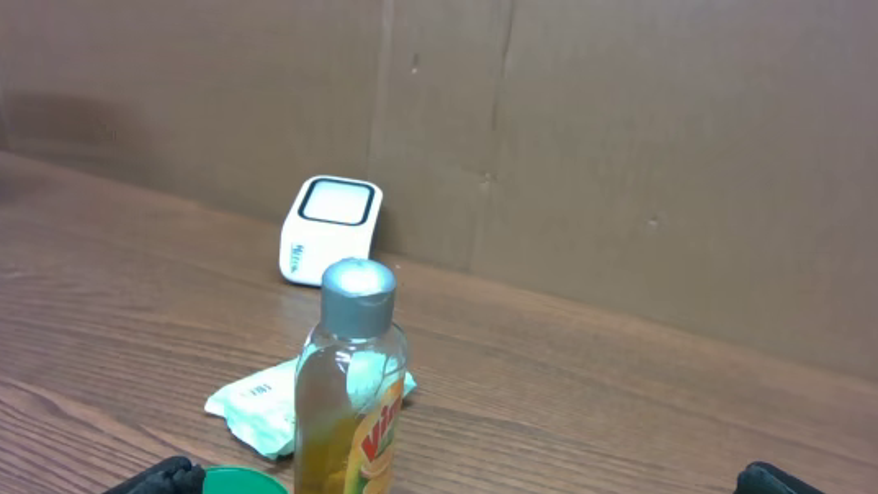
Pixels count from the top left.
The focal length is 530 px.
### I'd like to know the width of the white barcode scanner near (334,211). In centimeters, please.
Something like 9.0 centimeters.

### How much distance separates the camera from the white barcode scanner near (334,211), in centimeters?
The camera is 56.4 centimeters from the white barcode scanner near (334,211).

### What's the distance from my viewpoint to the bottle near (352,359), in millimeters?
224 millimeters, roughly.

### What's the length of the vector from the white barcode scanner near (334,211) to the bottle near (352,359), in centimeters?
Approximately 37.2 centimeters.

